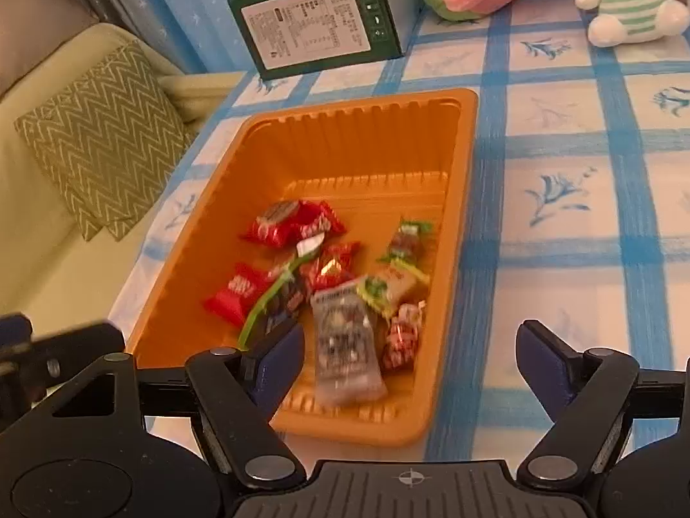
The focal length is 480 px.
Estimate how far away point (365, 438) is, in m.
0.206
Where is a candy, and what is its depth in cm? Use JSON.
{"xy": [288, 222], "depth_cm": 37.1}
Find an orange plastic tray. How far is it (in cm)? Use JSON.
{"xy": [384, 159], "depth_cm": 41.3}
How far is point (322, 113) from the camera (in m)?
0.401
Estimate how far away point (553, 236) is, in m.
0.334
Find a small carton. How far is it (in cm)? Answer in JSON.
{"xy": [338, 1], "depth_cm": 51.7}
